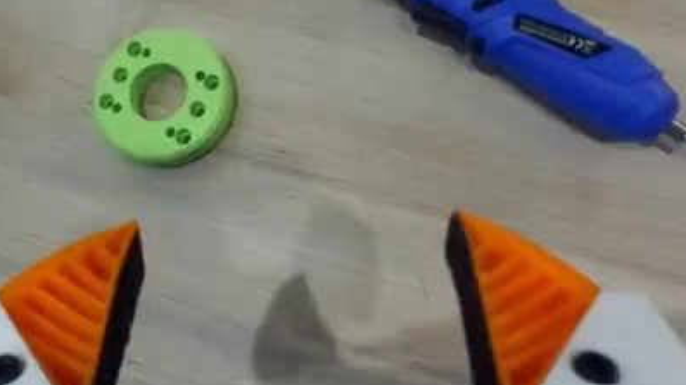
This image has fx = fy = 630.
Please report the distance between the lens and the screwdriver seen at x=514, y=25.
0.365 m.

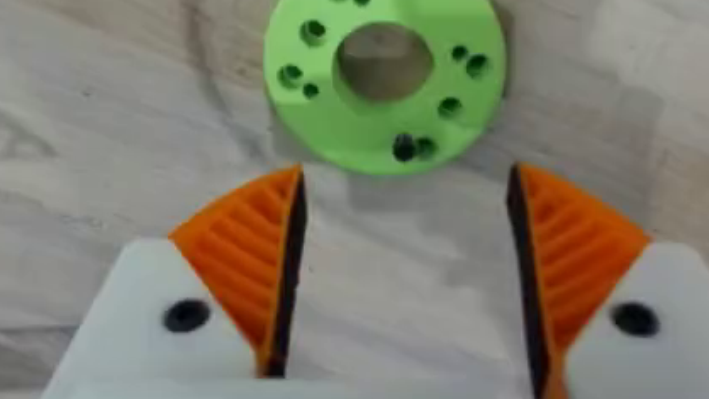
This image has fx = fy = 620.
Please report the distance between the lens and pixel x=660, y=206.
0.268 m.

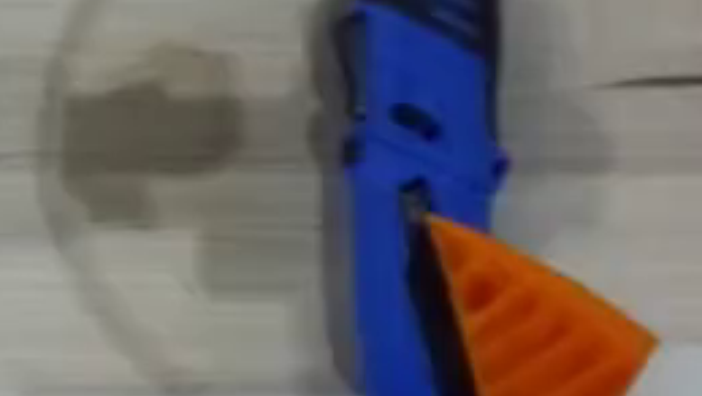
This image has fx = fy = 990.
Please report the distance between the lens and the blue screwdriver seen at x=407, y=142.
0.334 m.

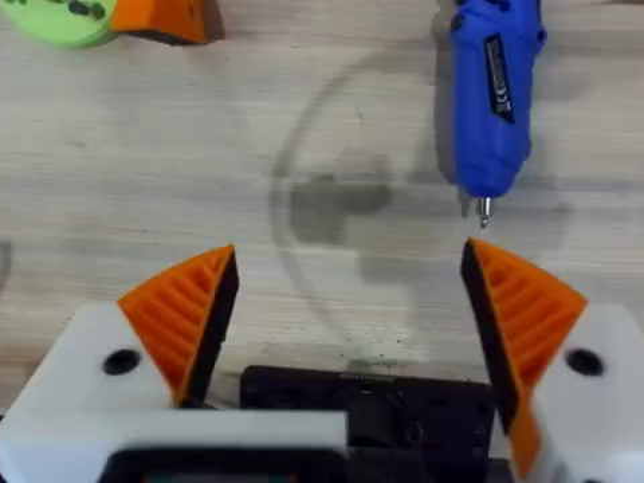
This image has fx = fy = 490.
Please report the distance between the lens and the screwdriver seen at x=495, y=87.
0.280 m.

